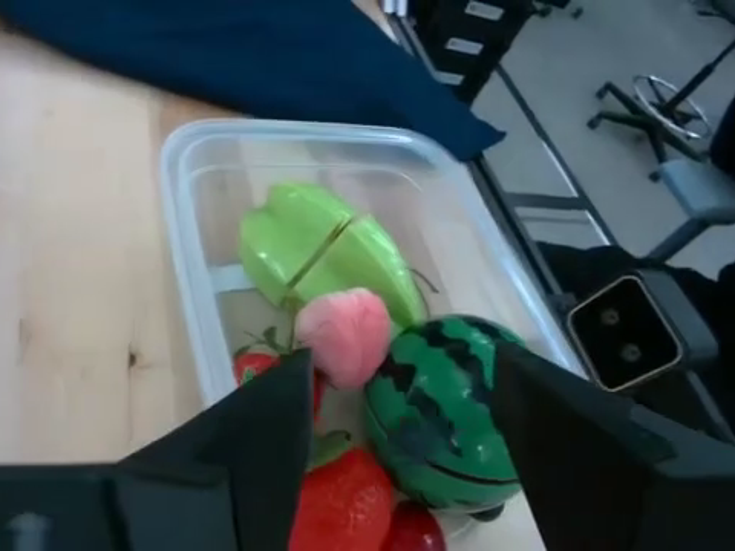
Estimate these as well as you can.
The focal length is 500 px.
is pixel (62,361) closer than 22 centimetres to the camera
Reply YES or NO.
YES
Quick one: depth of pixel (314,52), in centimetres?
About 30.5 centimetres.
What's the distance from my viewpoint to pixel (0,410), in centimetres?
Approximately 14.4 centimetres.
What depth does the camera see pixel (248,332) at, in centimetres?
About 19.0 centimetres from the camera.
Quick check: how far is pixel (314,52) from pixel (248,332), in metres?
That's roughly 0.197 metres.
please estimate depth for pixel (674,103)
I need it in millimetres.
2420 millimetres.
